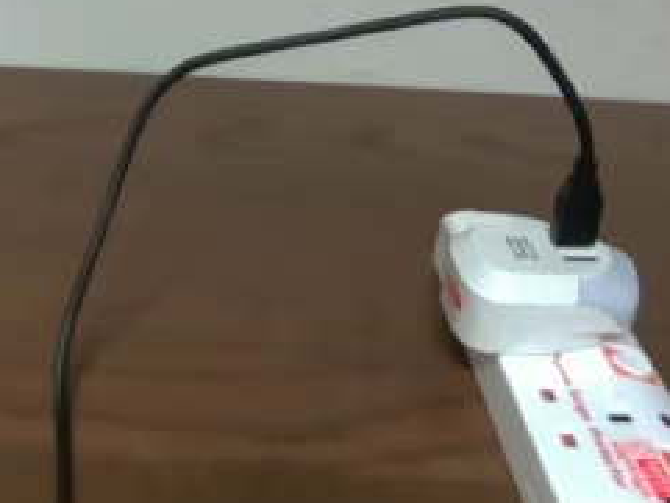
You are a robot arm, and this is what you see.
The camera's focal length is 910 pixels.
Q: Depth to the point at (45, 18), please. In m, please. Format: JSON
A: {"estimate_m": 0.577}
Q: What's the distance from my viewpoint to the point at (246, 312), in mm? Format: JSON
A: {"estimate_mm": 398}
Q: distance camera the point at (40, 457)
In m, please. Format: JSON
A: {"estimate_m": 0.313}
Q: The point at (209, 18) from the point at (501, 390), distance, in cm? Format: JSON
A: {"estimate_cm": 35.0}
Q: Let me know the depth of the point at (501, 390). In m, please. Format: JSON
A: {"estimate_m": 0.350}
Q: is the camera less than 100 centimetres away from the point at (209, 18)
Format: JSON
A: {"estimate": true}
